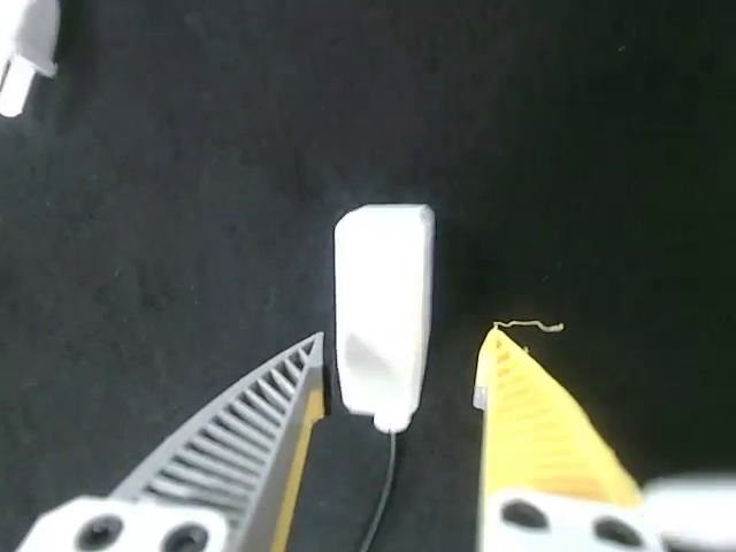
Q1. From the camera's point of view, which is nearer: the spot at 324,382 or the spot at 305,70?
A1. spot at 324,382

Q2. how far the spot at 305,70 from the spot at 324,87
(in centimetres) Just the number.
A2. 0.8

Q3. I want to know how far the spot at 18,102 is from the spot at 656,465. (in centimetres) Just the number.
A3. 21.6

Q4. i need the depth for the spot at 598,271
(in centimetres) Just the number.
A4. 14.4

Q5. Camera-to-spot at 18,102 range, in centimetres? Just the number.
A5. 16.2

